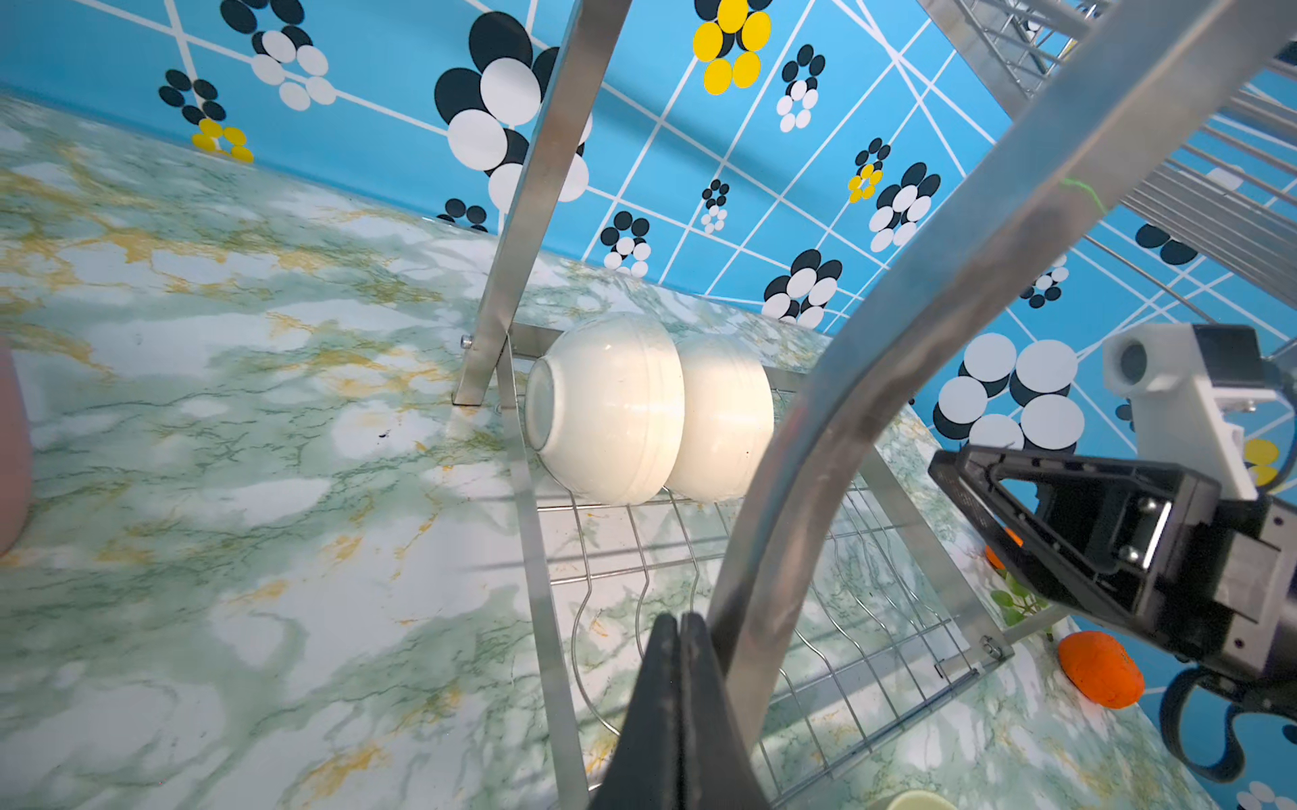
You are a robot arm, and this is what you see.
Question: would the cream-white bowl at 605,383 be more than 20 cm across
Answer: Nope.

